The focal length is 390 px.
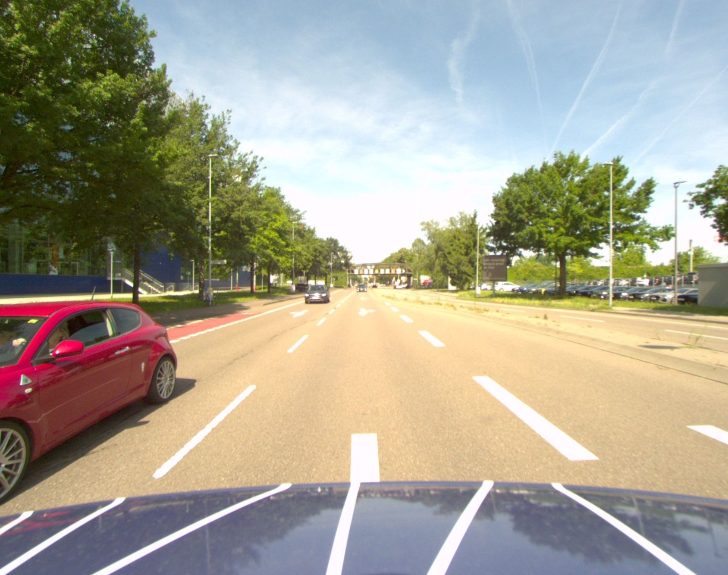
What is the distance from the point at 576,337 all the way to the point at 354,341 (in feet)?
18.8

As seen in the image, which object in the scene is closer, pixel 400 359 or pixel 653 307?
pixel 400 359

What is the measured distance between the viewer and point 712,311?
2130 cm

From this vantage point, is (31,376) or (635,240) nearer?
(31,376)

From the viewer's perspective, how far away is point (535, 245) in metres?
36.0

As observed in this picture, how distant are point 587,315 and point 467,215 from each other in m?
58.7

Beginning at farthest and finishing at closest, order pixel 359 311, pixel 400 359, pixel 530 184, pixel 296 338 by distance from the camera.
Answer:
pixel 530 184 → pixel 359 311 → pixel 296 338 → pixel 400 359

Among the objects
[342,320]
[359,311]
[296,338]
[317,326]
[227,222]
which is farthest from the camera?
[227,222]

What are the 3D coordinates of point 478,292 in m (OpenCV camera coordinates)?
(16.03, 0.64, 55.59)

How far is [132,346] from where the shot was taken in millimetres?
4748

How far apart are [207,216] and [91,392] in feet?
93.6

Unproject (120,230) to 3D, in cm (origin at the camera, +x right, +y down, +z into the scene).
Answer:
(-1220, -284, 1930)

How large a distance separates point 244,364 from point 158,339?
3313 mm

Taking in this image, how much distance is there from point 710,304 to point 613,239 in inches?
466

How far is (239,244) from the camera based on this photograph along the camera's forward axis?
39568mm

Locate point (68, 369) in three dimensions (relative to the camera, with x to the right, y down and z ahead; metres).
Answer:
(-2.60, 0.72, 3.39)

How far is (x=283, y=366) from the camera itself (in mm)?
8202

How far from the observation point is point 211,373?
7.65m

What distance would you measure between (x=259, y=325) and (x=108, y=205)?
10.2 meters

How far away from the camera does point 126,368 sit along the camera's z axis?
14.6 feet

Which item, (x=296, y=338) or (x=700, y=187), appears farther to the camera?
(x=700, y=187)

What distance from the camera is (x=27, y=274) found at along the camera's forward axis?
32.1m

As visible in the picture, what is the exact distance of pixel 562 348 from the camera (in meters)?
9.24
